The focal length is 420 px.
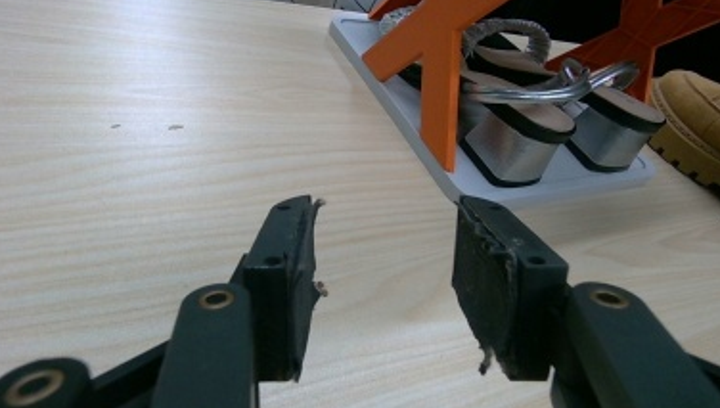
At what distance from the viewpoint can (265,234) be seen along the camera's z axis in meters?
0.085

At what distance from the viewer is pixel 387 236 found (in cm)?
24.4

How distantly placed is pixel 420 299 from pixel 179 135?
0.172 metres

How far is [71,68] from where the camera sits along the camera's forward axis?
262mm

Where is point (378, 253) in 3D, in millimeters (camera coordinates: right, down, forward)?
(10, 28, 233)

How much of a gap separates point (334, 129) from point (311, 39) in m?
0.136

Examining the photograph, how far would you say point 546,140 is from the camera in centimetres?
27.1

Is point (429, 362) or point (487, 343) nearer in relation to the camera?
point (487, 343)

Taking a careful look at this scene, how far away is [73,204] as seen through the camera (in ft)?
0.647

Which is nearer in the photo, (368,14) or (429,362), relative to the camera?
(429,362)

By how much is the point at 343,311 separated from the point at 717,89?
17.69 inches

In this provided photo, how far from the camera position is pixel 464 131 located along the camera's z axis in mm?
321

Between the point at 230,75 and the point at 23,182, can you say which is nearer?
the point at 23,182

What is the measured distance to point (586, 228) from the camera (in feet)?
1.021

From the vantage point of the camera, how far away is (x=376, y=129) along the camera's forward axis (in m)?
0.318

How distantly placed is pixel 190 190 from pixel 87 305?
0.253 ft

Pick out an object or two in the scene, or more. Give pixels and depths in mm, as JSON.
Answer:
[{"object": "sandals", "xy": [529, 127], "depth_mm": 269}]

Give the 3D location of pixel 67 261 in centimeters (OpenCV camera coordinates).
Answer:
(-12.7, 2.5, 17.8)
